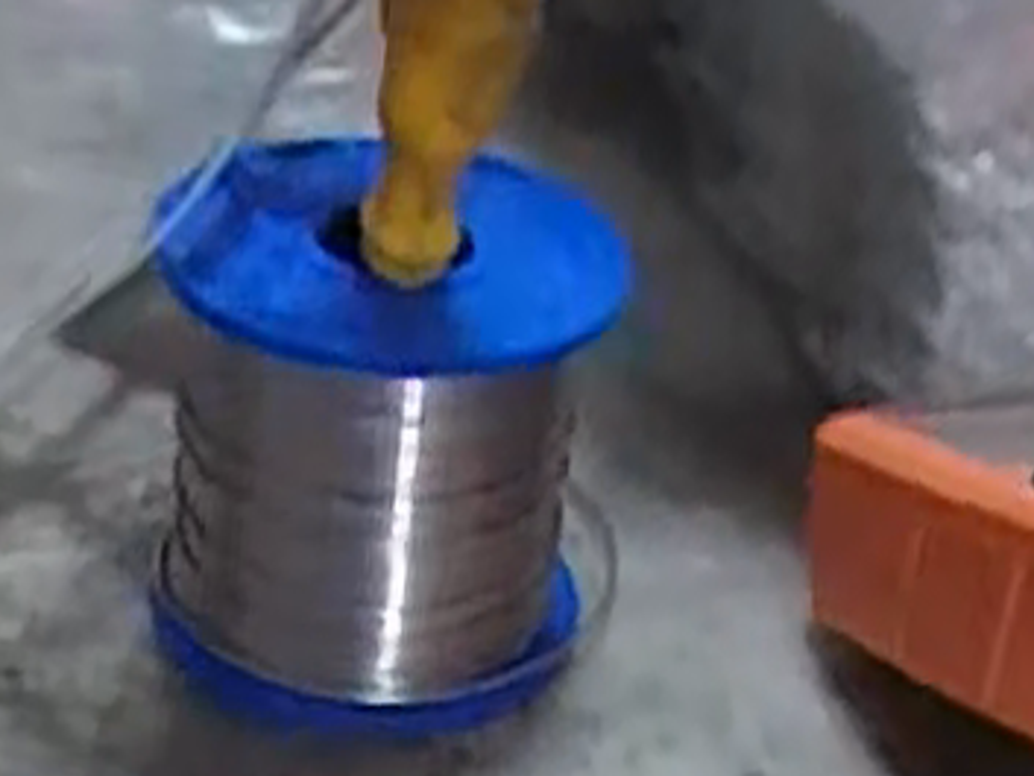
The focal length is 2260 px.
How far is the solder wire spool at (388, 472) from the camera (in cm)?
33.7
